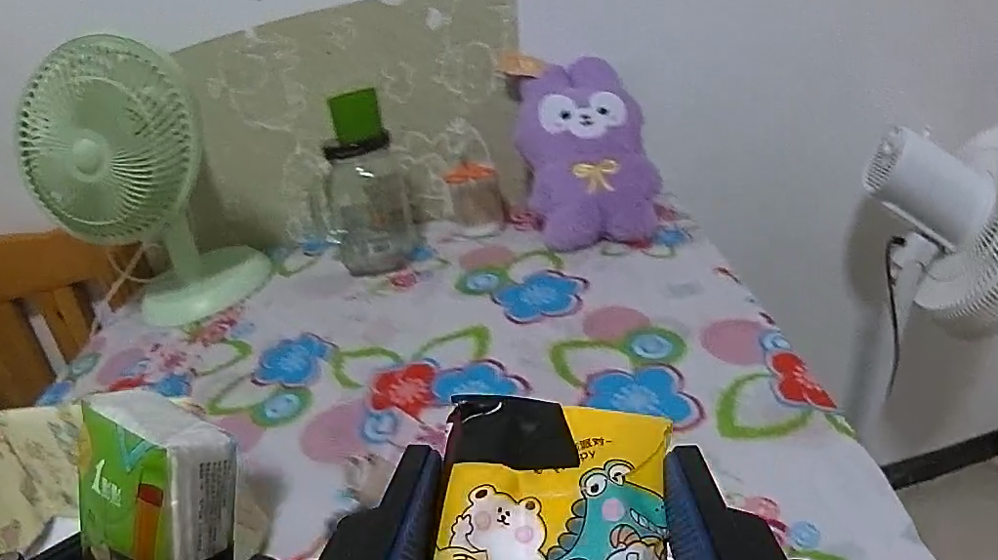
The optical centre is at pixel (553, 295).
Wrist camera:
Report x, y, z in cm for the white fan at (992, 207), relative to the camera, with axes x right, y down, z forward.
(52.4, -12.2, 56.5)

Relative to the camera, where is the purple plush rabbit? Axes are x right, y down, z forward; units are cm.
(3.1, -19.3, 60.2)

